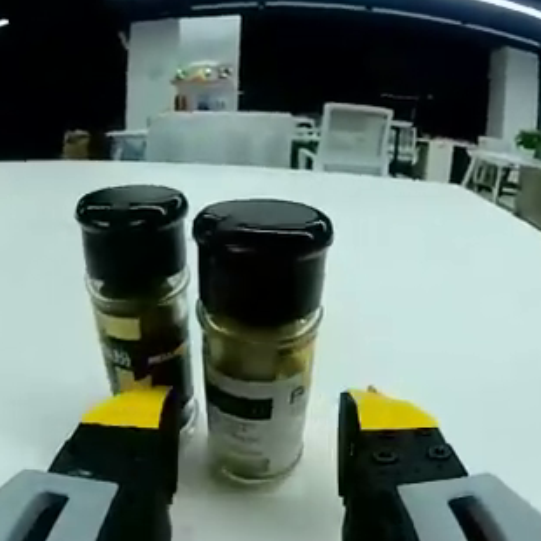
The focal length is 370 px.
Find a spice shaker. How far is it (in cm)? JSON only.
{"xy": [262, 248], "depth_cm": 9.4}
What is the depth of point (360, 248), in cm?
40.0
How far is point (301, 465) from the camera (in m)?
0.134
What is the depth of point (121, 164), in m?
0.980
